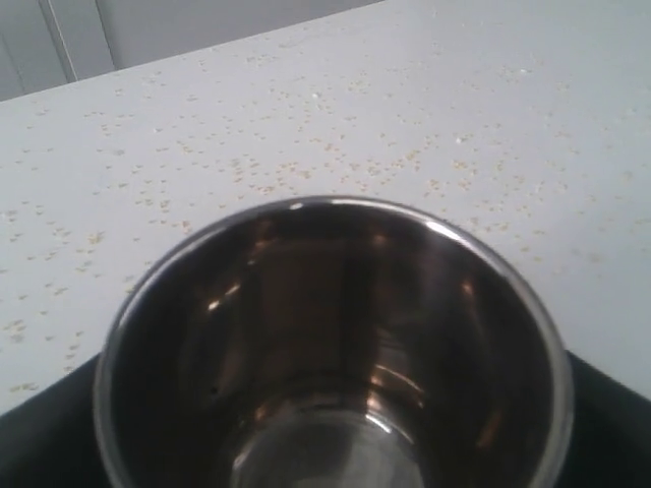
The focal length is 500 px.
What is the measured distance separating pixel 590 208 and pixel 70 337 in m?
0.205

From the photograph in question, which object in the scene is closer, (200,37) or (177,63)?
(177,63)

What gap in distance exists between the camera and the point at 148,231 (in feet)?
0.665

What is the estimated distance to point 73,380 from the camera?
0.089 metres

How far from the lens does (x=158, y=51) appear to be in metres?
0.751

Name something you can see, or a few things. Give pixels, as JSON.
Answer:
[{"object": "small steel cup", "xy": [336, 347]}]

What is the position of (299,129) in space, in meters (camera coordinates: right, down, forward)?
(-0.013, -0.048, 0.259)

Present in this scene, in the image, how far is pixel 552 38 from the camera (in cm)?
34.5

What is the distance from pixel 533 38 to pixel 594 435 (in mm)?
325

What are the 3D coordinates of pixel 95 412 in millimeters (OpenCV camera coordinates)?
(-38, 32, 84)

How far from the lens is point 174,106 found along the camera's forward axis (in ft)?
0.908

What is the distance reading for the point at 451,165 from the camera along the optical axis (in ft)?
0.772

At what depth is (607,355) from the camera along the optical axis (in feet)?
0.524

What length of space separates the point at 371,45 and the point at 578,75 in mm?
128

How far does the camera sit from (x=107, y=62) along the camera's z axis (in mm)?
716

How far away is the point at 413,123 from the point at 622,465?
0.209m

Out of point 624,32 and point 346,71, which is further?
point 624,32

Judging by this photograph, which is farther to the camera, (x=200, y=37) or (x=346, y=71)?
(x=200, y=37)
